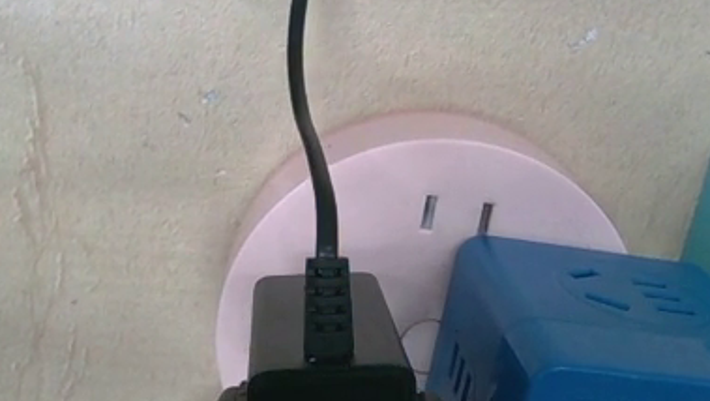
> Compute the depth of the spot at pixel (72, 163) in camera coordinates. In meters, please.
about 0.202 m
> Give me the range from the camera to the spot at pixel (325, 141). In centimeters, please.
about 19.7 cm
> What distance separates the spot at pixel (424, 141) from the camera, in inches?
about 7.4 in
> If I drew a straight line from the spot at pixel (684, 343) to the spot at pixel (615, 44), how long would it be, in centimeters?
about 8.3 cm
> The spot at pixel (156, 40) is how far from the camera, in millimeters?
about 195 mm
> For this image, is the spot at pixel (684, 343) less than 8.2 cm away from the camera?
nope
